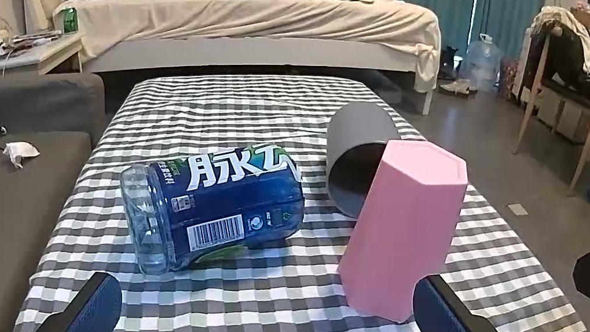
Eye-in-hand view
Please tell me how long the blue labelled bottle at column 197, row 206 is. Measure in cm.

approx. 10.7 centimetres

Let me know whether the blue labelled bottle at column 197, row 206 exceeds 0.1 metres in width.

no

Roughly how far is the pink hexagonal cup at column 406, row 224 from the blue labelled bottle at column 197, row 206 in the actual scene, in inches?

approx. 4.5 inches

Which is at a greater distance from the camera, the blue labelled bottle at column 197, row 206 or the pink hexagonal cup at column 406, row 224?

the blue labelled bottle

